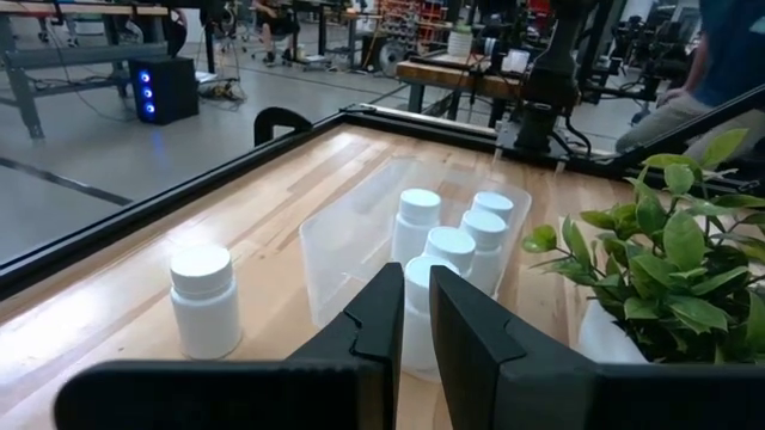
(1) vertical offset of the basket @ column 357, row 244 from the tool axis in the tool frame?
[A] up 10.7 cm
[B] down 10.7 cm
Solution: B
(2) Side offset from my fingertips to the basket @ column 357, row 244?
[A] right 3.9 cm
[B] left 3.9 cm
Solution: B
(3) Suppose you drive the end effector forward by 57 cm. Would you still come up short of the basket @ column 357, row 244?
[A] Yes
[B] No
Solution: B
